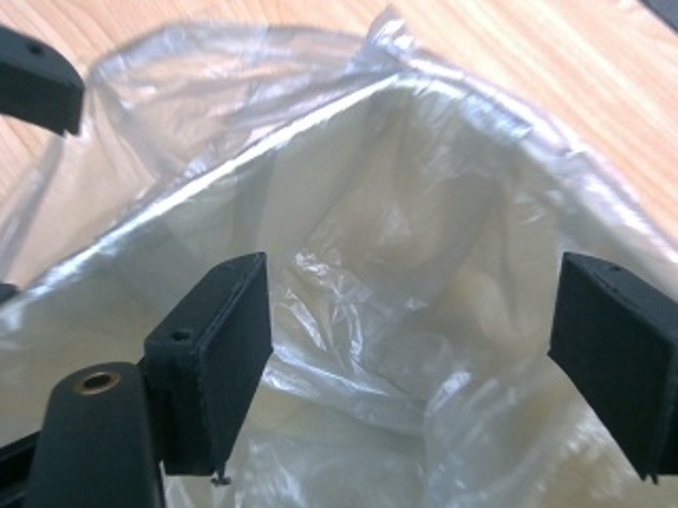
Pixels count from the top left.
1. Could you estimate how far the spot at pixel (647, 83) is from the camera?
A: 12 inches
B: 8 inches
A
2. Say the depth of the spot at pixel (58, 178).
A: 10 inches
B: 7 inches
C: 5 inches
A
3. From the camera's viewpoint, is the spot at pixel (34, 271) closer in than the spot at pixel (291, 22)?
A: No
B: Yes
B
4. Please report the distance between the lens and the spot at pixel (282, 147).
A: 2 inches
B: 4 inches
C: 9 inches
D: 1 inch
B
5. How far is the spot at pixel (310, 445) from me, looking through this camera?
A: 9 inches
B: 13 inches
A
